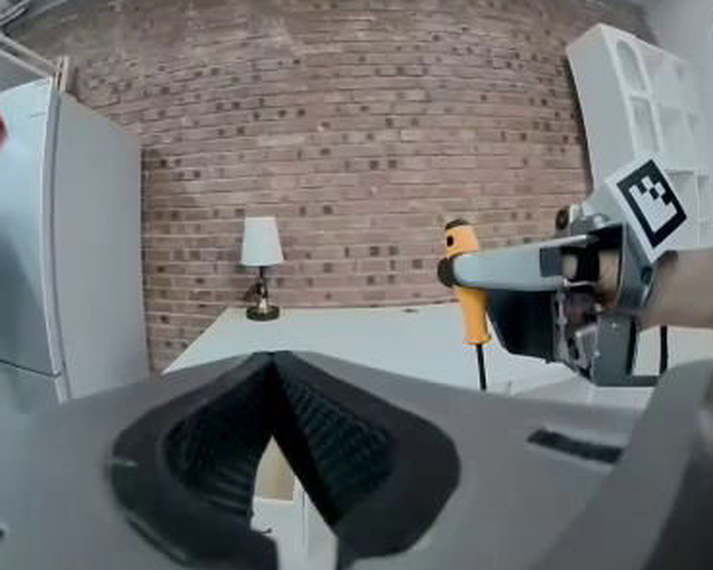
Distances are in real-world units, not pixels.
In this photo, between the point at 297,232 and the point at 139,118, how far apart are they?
92.2cm

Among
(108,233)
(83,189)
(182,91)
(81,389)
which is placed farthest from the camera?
(182,91)

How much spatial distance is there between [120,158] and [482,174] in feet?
4.970

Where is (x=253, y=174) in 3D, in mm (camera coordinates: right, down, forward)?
(-411, -450, 1075)

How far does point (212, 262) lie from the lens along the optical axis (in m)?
1.128

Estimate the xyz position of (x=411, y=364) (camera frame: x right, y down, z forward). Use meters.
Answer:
(0.152, 0.218, 0.835)

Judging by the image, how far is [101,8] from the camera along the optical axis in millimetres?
689

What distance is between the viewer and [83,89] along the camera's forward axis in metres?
0.801

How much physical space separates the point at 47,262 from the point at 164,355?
794 millimetres

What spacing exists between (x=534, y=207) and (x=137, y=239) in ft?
5.878

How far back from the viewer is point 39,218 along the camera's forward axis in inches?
17.36

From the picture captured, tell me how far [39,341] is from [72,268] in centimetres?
23.7

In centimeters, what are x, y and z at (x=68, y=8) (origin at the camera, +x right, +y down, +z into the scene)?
(-157.4, -155.2, 62.0)

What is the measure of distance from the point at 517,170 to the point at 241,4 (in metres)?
1.523

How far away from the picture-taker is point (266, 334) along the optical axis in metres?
0.959

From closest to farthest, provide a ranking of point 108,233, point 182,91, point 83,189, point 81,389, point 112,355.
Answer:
point 83,189 < point 81,389 < point 108,233 < point 112,355 < point 182,91

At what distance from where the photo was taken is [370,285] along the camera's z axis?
126.3 centimetres

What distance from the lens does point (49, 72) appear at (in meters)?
0.631

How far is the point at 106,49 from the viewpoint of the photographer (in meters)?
0.774

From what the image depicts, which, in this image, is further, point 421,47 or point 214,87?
point 421,47

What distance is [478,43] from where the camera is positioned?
1.125 m

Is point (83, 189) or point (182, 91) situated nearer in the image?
point (83, 189)

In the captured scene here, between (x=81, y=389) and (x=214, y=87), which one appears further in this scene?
(x=214, y=87)
